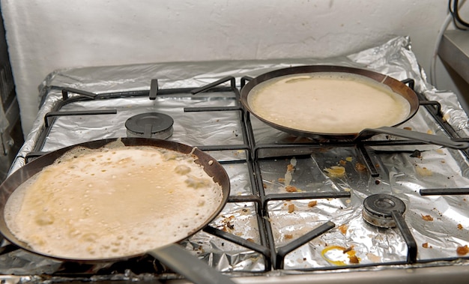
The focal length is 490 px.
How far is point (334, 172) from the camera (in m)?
0.98
